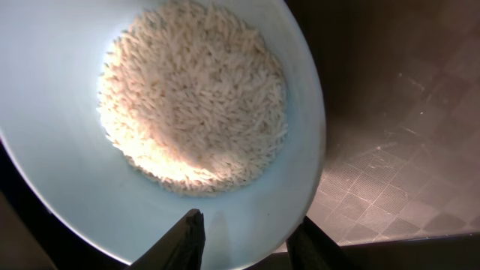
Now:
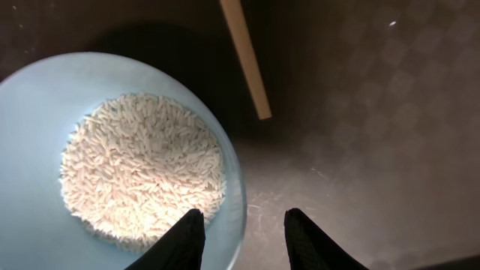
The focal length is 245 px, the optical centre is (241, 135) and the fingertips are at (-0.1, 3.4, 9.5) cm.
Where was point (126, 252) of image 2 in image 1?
[168, 192]
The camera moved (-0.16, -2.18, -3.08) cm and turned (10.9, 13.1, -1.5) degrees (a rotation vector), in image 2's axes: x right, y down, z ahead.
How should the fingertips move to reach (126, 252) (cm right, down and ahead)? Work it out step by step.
In image 1: (168, 192)
Lens distortion: small
Corrected for the turn = (168, 192) rotated by (-10.9, -13.1, 1.5) degrees = (91, 251)
Shift in x = 91 - 126 = -35 px
Pixels from centre = 91 - 241 = -150 px
Depth = (focal length * move right - pixels from centre * move ahead) / shift = (245 * (-0.16) - (-150) * (-3.08)) / (-35) = (-39.2 - 462) / (-35) = -501.2 / (-35) = 14.3 cm
Right of the camera = (x - centre x) * depth / focal length = (126 - 241) * 14.3 / 245 = -6.7 cm
Down from the camera = (y - centre y) * depth / focal length = (252 - 135) * 14.3 / 245 = 6.8 cm
Offset = (right, down, depth) - fingertips = (-6.7, 6.8, 14.3) - (-0.1, 3.4, 9.5) = (-6.6, 3.4, 4.8) cm
Between the fingers? no
